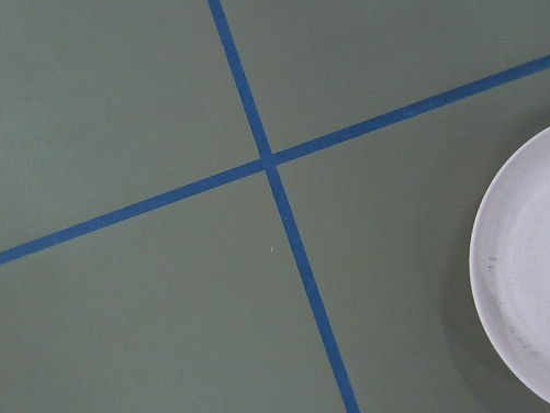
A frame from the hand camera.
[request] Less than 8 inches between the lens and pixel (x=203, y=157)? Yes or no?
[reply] no
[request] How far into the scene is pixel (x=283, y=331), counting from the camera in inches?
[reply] I'd say 16.0 inches.
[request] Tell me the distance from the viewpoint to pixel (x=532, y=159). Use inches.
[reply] Close to 15.0 inches.
